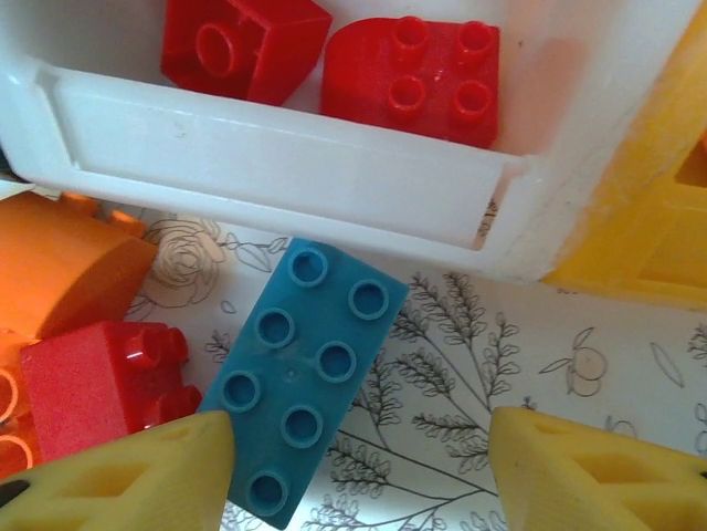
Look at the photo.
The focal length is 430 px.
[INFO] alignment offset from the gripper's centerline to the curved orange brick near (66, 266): 68 mm to the left, 30 mm up
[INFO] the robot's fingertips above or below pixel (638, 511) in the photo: above
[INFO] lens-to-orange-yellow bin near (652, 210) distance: 78 mm
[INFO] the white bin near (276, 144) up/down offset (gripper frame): 57 mm up
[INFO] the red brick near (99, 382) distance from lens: 93 mm
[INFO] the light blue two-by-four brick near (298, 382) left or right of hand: left
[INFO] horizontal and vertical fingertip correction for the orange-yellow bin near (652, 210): 53 mm to the right, 48 mm up
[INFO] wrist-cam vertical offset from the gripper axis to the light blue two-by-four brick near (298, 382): 6 mm up
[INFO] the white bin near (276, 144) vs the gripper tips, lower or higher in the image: higher
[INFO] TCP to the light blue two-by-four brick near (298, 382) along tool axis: 9 mm
